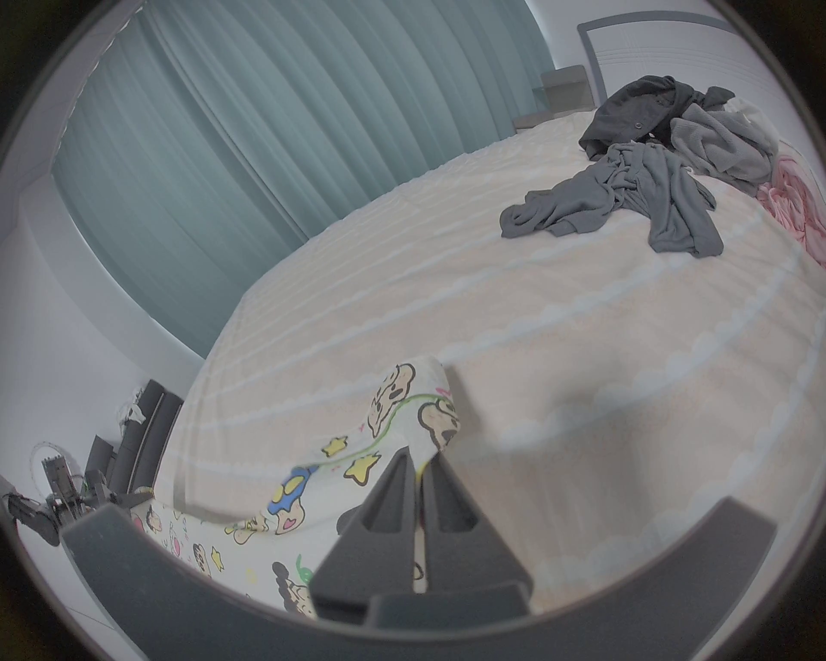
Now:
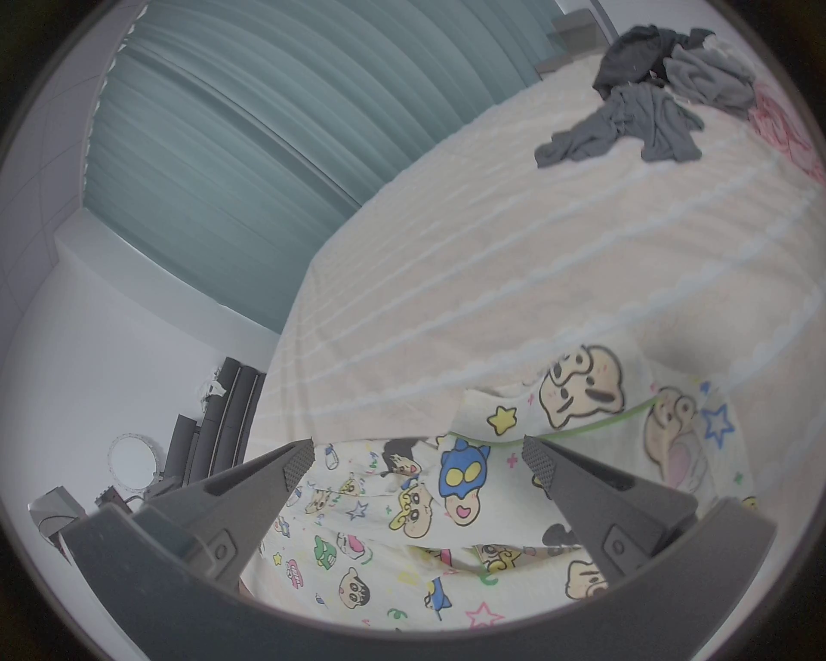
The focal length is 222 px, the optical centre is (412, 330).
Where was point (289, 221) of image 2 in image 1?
[233, 243]
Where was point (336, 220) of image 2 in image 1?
[282, 251]
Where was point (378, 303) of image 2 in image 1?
[272, 394]
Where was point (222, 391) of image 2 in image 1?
[141, 418]
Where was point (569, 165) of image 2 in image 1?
[545, 241]
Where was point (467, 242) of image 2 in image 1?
[387, 341]
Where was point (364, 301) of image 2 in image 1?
[261, 382]
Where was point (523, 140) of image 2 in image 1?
[488, 196]
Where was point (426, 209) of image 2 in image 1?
[358, 267]
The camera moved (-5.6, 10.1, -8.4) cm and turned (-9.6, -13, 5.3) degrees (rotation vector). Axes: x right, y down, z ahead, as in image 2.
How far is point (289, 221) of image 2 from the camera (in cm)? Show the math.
Same point in image 1: (233, 243)
Lens distortion: too large to triangulate
Depth by eye ≈ 129.6 cm
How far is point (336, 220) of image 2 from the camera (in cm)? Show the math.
Same point in image 1: (282, 251)
Lens distortion: too large to triangulate
Depth by eye ≈ 132.1 cm
